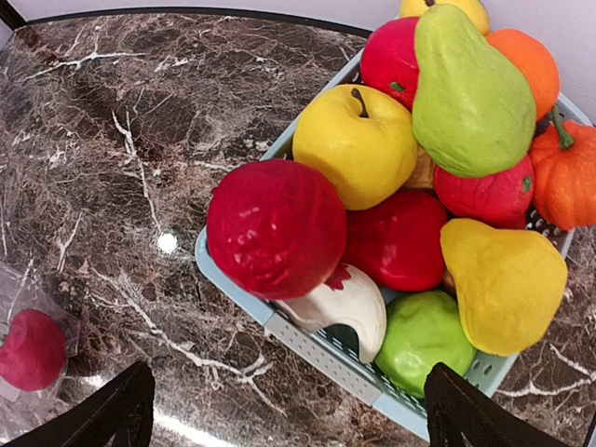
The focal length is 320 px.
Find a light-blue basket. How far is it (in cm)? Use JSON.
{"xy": [330, 349], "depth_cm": 17.9}
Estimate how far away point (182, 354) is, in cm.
25.4
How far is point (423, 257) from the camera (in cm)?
19.2
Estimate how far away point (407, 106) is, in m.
0.19
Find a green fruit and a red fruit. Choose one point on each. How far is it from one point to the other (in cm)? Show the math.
Green fruit: at (475, 104), depth ≈ 11.8 cm
Red fruit: at (276, 218), depth ≈ 13.6 cm
Gap in the image plane ≈ 10.1 cm
Depth gap = 13.6 - 11.8 = 1.8 cm
Total distance = √(gap in the image plane² + depth gap²) = √(10.1² + 1.8²) = 10.3 cm
